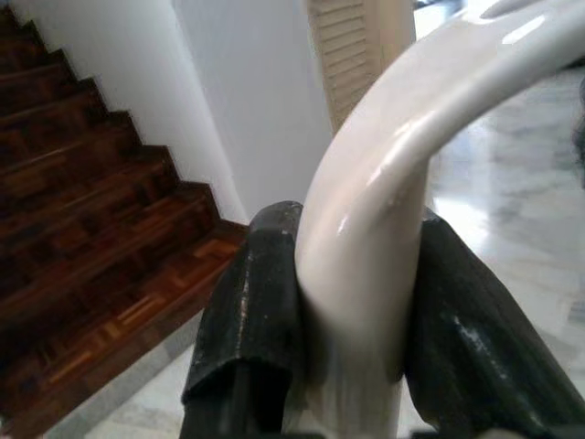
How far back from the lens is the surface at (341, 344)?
About 63 mm
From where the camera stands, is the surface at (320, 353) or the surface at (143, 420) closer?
The surface at (320, 353)
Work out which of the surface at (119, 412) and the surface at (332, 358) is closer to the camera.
The surface at (332, 358)
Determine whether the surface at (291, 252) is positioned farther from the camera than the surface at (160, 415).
No
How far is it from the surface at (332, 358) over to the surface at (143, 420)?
About 1117 mm
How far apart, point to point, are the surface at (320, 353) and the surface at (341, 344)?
About 4 mm
